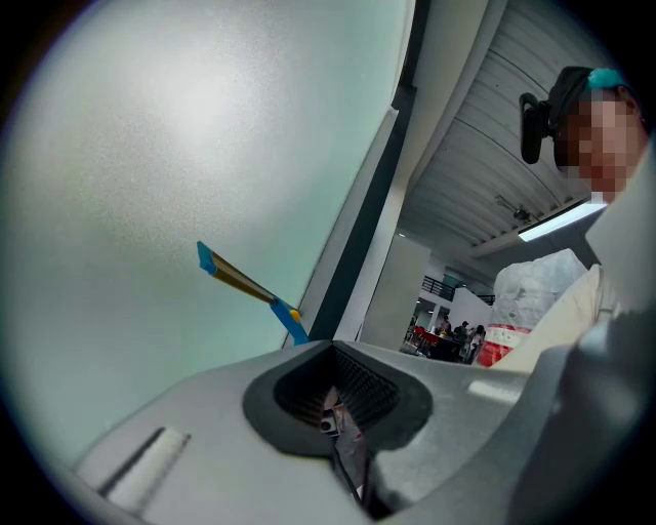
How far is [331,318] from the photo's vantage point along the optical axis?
425 mm

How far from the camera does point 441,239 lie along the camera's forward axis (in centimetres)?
251.4

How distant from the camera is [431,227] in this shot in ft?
8.234

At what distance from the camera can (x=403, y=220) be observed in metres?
2.630

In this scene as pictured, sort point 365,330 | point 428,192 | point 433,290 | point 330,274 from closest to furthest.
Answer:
point 330,274 < point 365,330 < point 428,192 < point 433,290

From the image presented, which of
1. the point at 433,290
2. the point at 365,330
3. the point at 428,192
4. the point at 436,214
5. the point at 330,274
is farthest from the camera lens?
the point at 433,290

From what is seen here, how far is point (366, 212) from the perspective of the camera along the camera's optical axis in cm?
47.4

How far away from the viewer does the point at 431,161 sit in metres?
1.389

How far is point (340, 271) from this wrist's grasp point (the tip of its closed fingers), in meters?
0.334

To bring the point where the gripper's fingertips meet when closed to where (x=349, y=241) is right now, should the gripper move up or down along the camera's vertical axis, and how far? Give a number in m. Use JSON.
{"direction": "up", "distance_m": 0.121}

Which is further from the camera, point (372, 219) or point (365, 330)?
point (365, 330)

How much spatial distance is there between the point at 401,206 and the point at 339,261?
1.397 meters

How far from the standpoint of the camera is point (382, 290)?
1346mm

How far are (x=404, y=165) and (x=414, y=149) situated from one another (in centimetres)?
23.4

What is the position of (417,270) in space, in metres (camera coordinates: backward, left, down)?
(-1.333, -0.824, 0.058)

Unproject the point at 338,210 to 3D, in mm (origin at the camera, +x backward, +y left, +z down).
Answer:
(-453, -27, -163)

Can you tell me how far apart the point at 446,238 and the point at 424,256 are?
1.767 metres

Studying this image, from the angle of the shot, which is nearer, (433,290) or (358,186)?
(358,186)

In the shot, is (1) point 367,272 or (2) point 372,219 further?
(1) point 367,272

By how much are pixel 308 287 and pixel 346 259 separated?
5.43 inches

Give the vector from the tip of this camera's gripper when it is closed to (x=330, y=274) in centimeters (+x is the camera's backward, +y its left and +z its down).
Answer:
(-32.5, 0.6, -2.4)

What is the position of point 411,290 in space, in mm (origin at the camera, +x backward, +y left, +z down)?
(-1308, -749, 245)

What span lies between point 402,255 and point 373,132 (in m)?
1.108

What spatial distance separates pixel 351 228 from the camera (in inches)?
18.04

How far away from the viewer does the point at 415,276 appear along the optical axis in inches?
52.21

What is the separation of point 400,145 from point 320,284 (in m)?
0.677
